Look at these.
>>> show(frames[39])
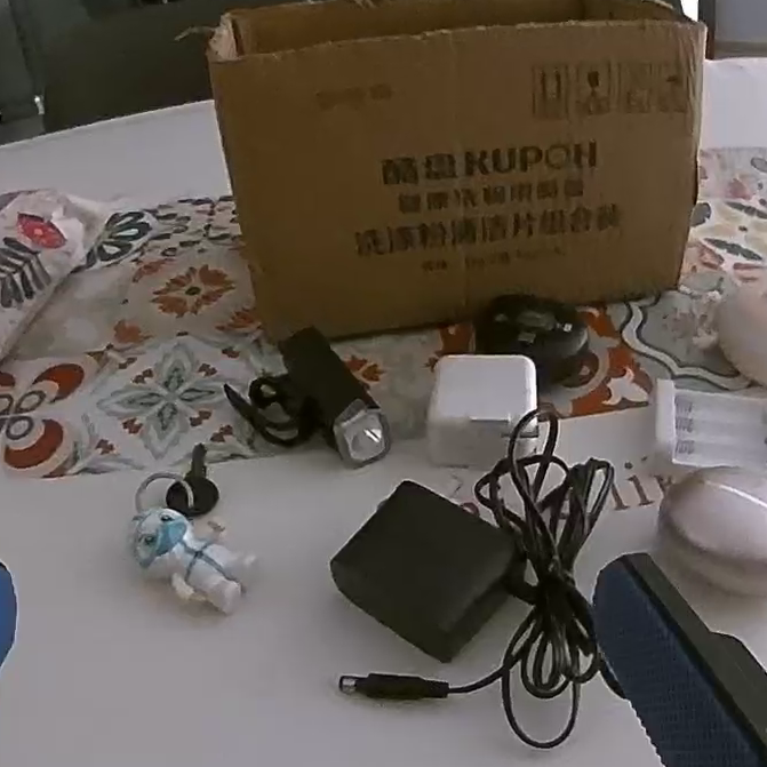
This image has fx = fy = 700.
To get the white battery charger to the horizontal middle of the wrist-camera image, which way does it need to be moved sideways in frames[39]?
left
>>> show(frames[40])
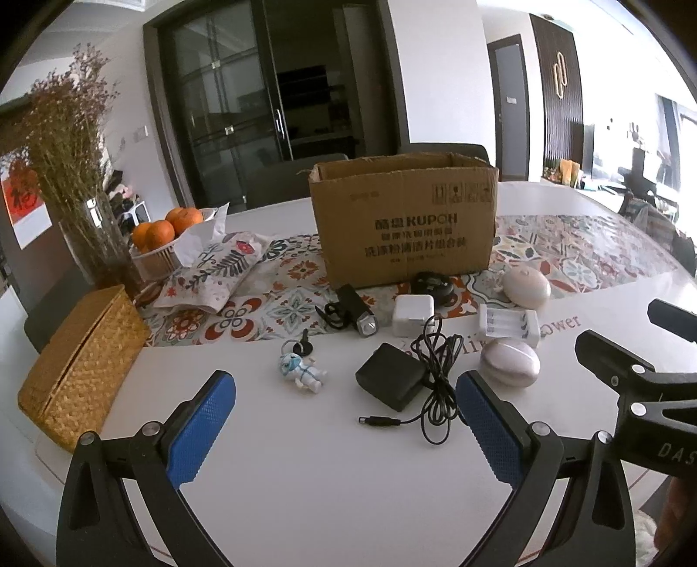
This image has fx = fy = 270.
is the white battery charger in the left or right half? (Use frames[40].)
right
